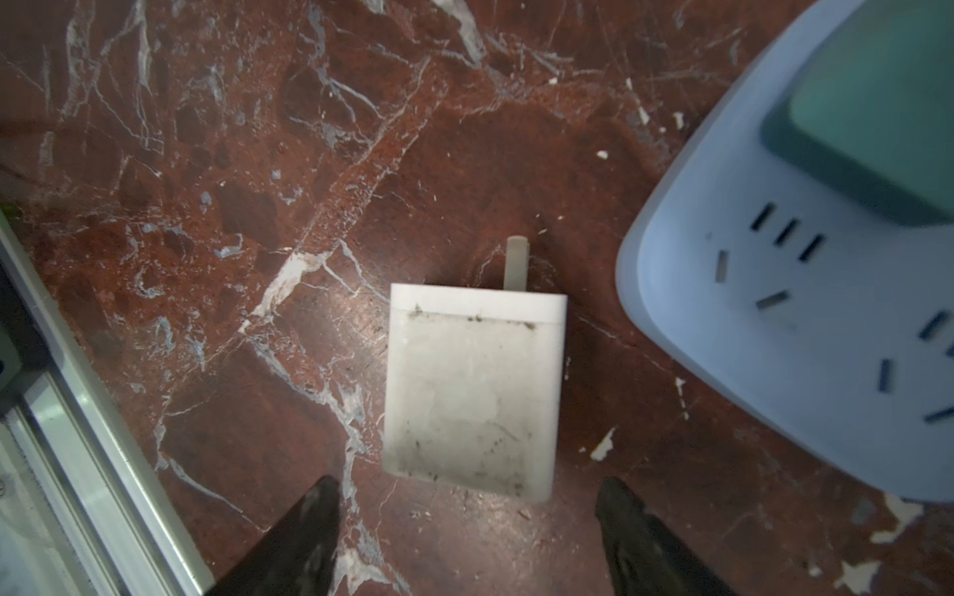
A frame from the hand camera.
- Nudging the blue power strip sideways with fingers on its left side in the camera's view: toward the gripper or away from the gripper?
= away from the gripper
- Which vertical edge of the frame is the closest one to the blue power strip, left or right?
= right
